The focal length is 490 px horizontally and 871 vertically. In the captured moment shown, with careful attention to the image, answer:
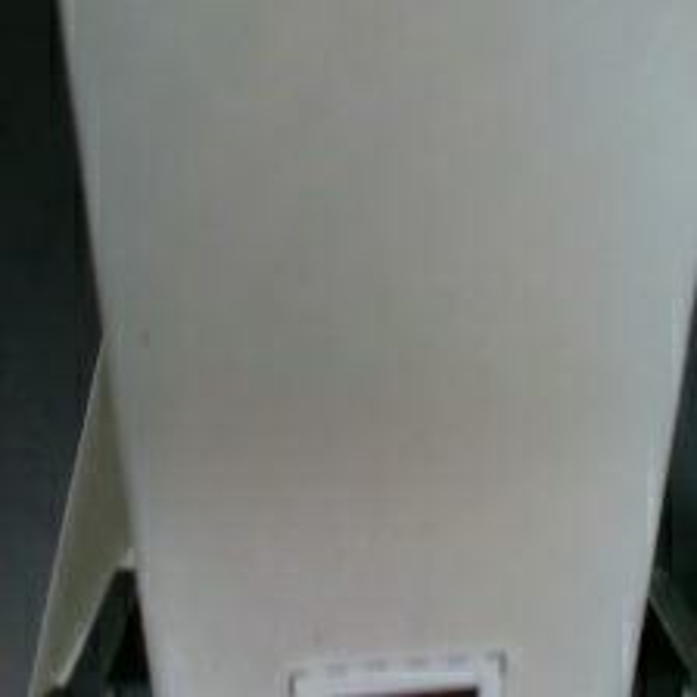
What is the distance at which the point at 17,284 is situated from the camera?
0.19 meters

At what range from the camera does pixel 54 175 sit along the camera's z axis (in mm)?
189

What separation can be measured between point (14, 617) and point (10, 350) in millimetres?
74

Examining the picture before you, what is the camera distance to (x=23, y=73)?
0.18 meters

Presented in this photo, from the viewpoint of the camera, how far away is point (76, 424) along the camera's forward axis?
210mm

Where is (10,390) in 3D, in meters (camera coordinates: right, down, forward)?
(-0.140, 0.011, 0.202)

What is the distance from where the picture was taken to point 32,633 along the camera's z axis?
224 mm

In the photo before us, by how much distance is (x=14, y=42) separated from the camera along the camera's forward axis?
0.17 meters

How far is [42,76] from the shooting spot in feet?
0.59

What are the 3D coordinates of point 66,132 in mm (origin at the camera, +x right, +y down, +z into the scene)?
(-109, -45, 187)

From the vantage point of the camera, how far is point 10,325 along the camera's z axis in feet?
0.64

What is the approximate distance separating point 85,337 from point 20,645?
9.2cm

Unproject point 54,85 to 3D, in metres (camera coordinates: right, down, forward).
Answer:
(-0.110, -0.054, 0.182)

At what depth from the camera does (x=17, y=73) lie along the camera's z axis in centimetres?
17.8

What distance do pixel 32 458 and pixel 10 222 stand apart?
0.191 feet
